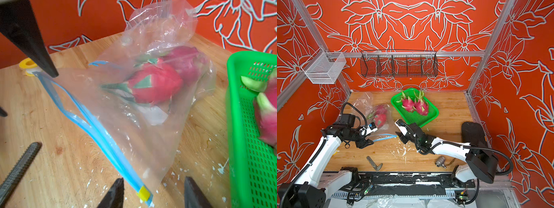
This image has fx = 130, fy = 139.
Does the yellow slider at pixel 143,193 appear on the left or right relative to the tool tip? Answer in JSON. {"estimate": "left"}
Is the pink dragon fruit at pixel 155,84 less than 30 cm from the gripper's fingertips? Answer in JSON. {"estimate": true}
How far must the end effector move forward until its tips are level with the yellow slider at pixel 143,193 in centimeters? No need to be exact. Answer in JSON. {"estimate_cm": 4}
